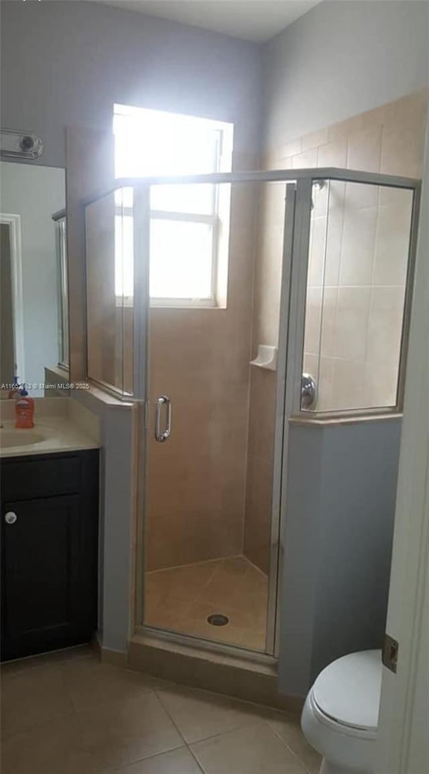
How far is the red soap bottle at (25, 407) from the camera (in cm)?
253.3
